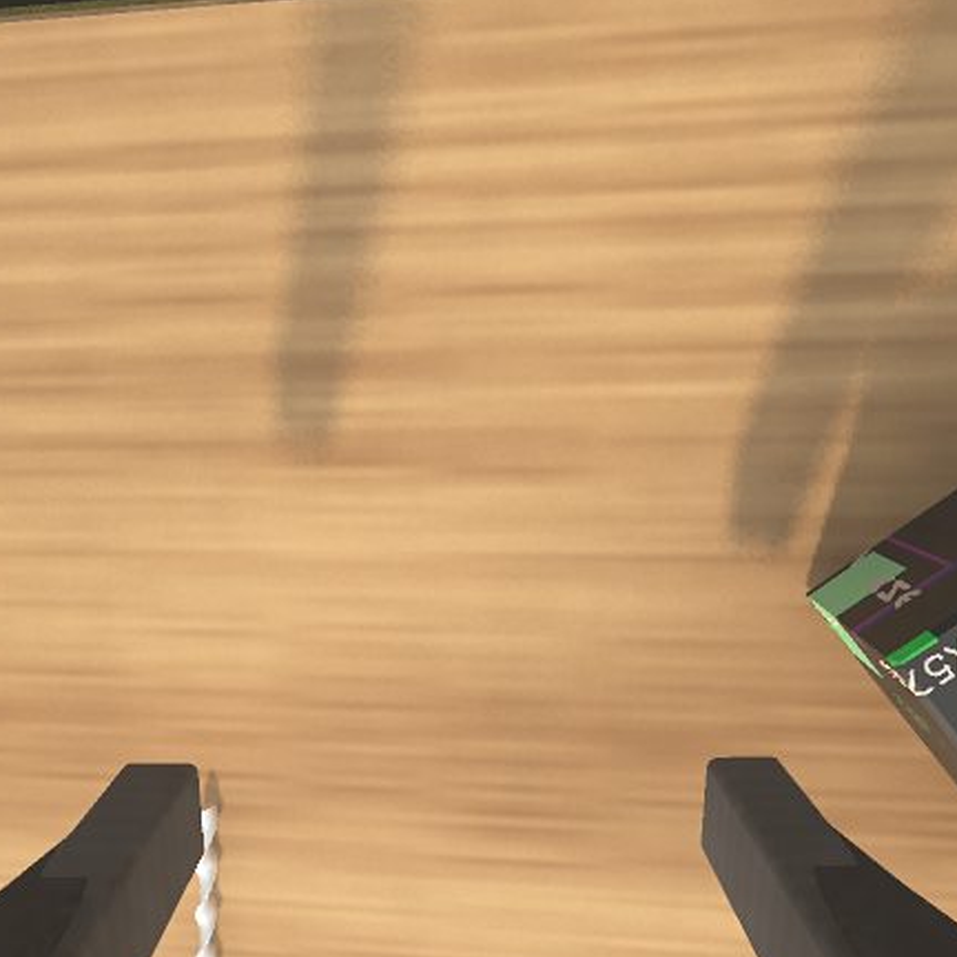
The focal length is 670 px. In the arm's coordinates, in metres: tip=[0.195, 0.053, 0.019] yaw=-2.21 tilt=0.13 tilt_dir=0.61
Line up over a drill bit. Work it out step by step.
Drill bit: at (207, 918)
Going straight down, the gripper lands at: (474, 707)
Offset right in the image ≈ -0.046 m
Offset up in the image ≈ -0.040 m
Image right, in the arm's axes = (cos(yaw), sin(yaw)) = (cos(-2.21), sin(-2.21)) = (-0.597, -0.803)
Image up, in the arm's axes = (-sin(yaw), cos(yaw)) = (0.803, -0.597)
Move = offset right × image right + offset up × image up = -0.046 × (-0.597, -0.803) + (-0.040) × (0.803, -0.597) = (-0.005, 0.061) m
Target = tip + move = (0.195, 0.053) + (-0.005, 0.061) = (0.190, 0.114) m
Distance to move = √((-0.005)² + 0.061²) = 0.061 m
Lined up before the move (within 0.02 m)? 0.061 ≥ 0.02, so no
